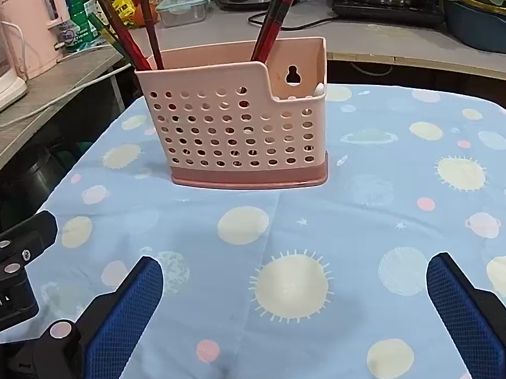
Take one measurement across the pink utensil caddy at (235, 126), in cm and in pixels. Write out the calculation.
Actual size ≈ 15.9 cm
Edge pixels: (229, 43), (240, 188)
Size in the image = √((240 − 229)² + (188 − 43)²) = 145 px
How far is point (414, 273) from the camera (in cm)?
26.1
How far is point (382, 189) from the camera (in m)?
0.344
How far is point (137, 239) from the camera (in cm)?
30.8
